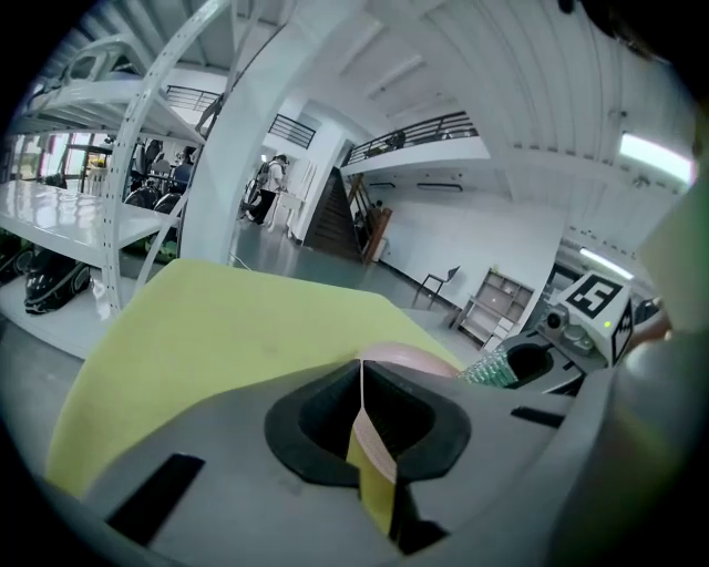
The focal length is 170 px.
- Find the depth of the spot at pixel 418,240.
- 3.82 m
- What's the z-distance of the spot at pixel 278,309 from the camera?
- 0.29 m
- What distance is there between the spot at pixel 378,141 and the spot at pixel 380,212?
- 3.42 m
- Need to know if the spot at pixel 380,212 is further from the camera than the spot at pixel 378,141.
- no
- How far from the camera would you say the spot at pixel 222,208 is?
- 0.61 m
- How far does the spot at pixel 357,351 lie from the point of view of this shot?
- 0.29 m
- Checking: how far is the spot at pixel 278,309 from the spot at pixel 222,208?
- 0.69 m
